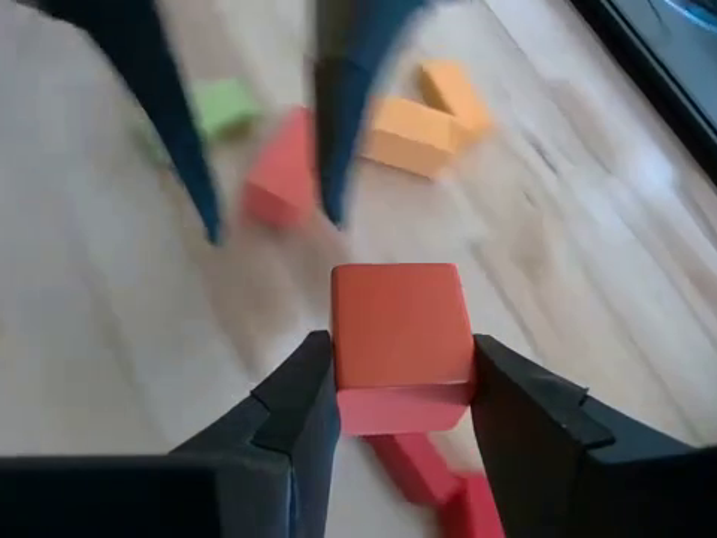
Tell which is farther away: the red block at pixel (416, 465) or the orange block at pixel (399, 313). Answer in a sentence.
Answer:
Looking at the red block at pixel (416, 465) and the orange block at pixel (399, 313), the one further back is the red block.
How far is it from the orange block at pixel (399, 313) over to the red block at pixel (416, 465)? Answer in a sentence.
Answer:
The orange block at pixel (399, 313) and the red block at pixel (416, 465) are 13.0 cm apart.
Please report the distance between the lens and the cube at pixel (413, 132). Answer in a sentence.
Answer:
The distance from the camera to the cube at pixel (413, 132) is 28.5 cm.
Does the width of the orange block at pixel (399, 313) exceed 1 cm? Write 1 for yes and 0 for no.
Answer:
1
